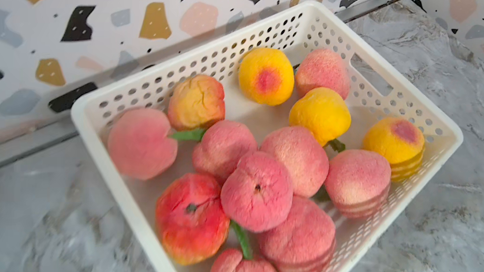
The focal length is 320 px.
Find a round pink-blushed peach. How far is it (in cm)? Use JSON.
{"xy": [291, 144], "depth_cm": 31.3}
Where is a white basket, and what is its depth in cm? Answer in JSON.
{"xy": [304, 30], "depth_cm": 46.1}
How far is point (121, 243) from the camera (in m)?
0.307
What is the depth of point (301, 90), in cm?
41.3
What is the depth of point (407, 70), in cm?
52.6
